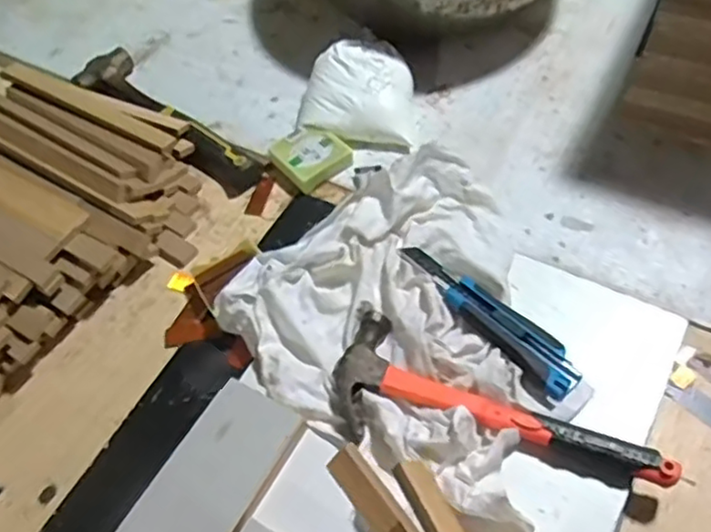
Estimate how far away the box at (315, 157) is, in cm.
69.5
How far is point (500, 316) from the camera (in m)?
0.539
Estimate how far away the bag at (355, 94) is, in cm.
72.5
